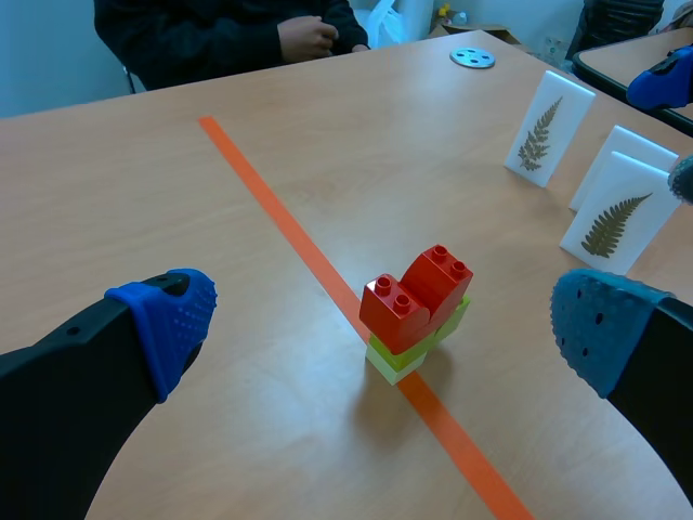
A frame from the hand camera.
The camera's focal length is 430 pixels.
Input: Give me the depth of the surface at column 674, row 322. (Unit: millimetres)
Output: 79
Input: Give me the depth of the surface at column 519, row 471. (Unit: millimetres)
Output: 278
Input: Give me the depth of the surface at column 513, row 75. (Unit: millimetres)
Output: 680
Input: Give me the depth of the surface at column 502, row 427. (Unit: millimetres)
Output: 298
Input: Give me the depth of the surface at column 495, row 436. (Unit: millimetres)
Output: 293
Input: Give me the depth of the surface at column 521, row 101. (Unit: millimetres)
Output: 623
